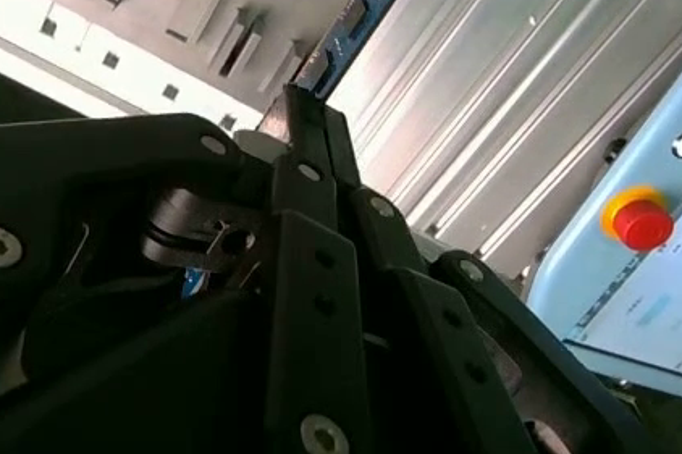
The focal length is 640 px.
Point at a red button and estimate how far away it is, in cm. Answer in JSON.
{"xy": [642, 223], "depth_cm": 35.7}
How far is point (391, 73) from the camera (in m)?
0.379
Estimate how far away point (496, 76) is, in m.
0.379
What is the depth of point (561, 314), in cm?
41.5
